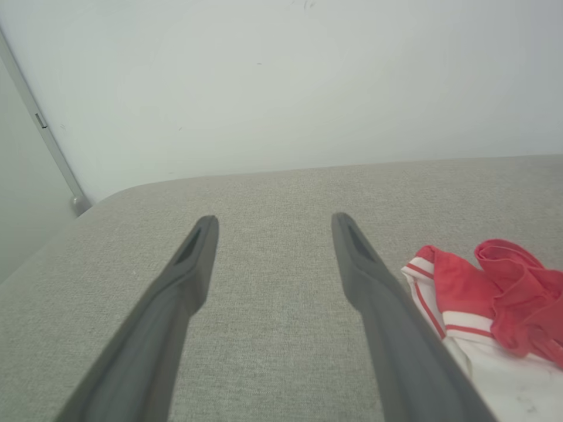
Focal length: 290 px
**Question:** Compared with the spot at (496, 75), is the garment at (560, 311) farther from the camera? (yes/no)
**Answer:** No.

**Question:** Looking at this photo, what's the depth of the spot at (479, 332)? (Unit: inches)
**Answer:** 7.1

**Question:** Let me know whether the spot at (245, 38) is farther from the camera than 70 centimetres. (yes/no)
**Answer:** No.

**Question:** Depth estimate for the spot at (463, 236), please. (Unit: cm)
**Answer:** 28.4

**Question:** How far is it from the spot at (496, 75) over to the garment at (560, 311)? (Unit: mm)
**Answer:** 578

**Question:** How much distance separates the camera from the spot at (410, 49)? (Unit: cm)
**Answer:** 53.6

